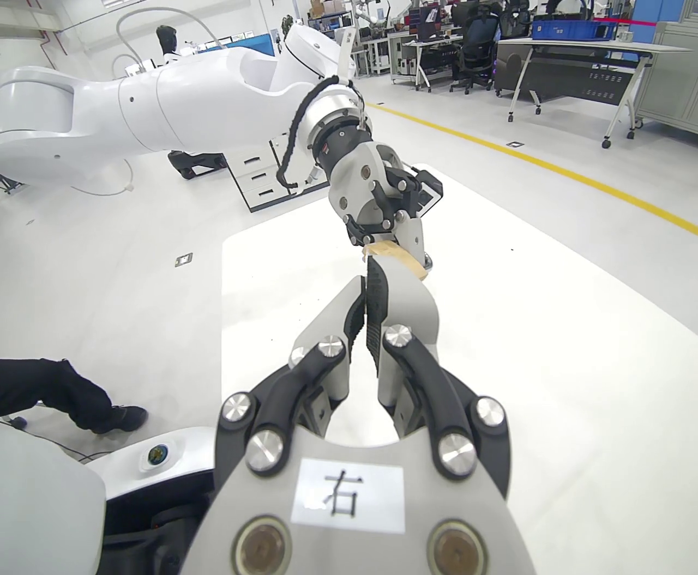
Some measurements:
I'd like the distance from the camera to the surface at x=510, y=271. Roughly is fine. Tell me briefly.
Depth: 0.4 m.

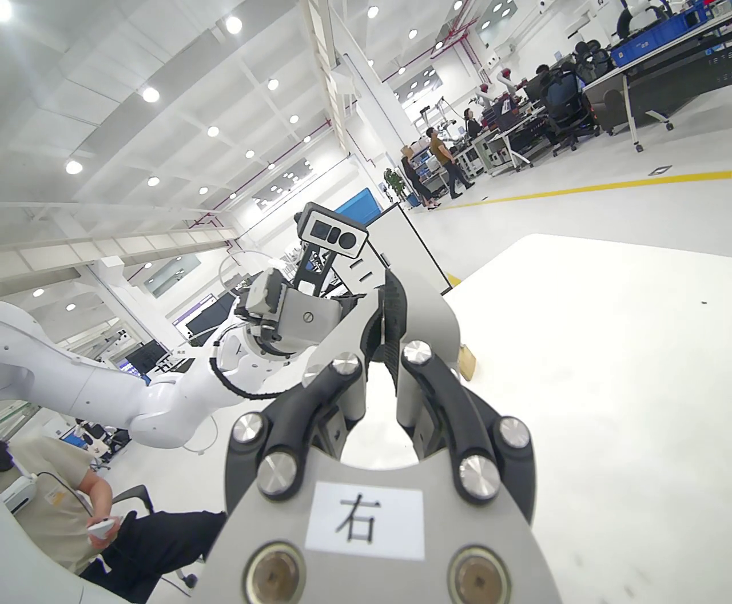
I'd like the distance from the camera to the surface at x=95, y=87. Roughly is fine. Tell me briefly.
Depth: 2.5 m.

